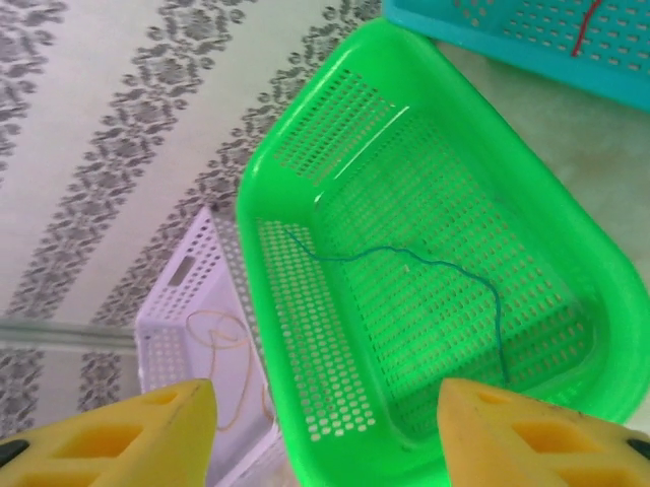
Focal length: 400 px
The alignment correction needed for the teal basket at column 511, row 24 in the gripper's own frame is 17.2cm right and 9.9cm up.
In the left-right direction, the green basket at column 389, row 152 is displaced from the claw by 7.1cm right.
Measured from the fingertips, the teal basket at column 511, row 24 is 40.0cm away.
